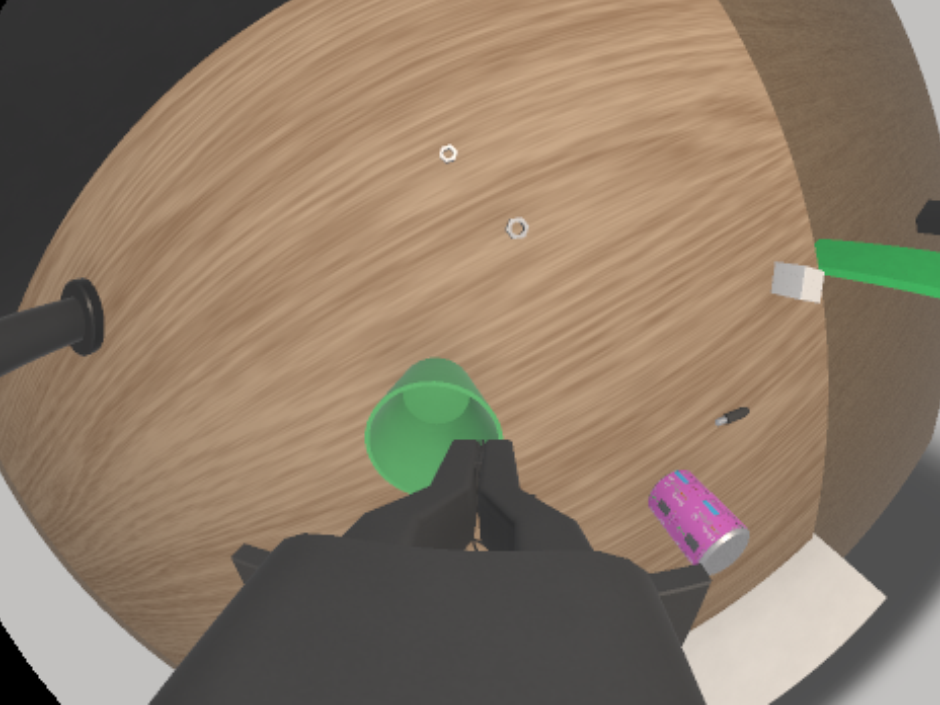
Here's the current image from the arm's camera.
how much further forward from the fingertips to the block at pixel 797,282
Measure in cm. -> 20.2 cm
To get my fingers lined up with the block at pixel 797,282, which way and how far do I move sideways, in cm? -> 31.8 cm to the right
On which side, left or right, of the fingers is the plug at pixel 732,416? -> right
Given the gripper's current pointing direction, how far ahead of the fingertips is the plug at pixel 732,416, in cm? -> 23.7 cm
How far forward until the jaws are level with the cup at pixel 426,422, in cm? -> 18.6 cm
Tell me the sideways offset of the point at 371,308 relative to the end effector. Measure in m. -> 0.104 m to the left
